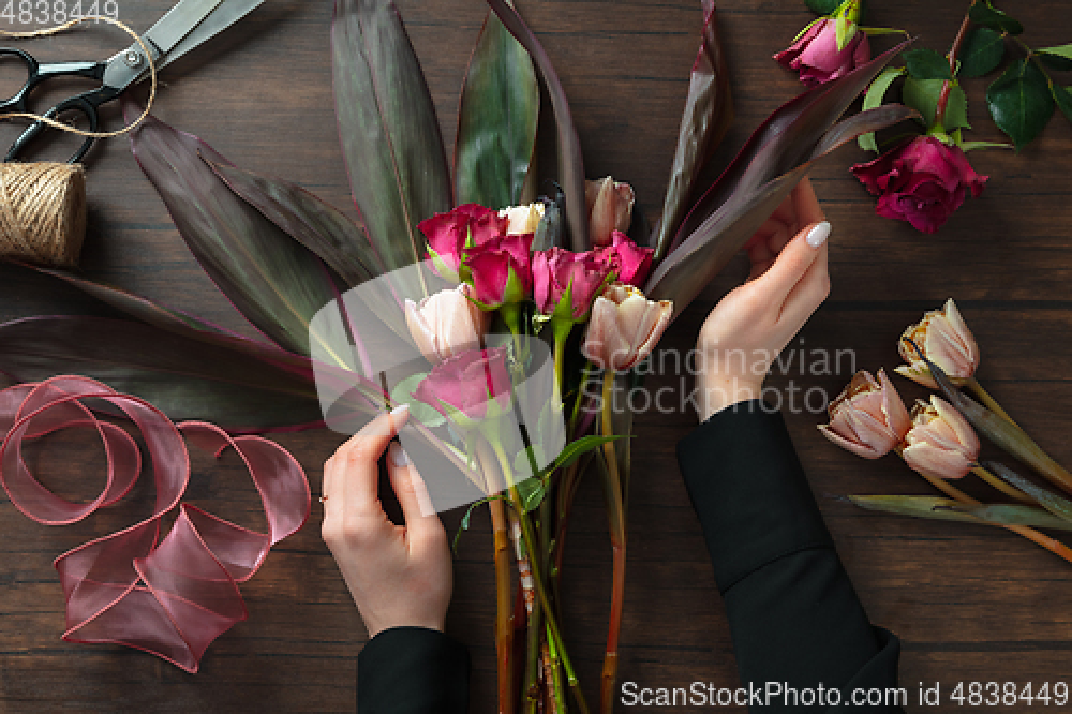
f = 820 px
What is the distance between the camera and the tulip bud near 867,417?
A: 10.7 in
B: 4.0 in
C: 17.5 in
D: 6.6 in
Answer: C
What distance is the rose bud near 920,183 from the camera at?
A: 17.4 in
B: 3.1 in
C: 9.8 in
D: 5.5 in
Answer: A
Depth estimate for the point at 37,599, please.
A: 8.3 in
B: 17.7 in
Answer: B
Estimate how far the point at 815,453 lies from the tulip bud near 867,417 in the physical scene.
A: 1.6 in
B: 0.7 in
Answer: A
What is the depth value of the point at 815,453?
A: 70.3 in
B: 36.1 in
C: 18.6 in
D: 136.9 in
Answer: C
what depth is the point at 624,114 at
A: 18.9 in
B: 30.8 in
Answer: A
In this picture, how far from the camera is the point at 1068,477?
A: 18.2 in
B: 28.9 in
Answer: A
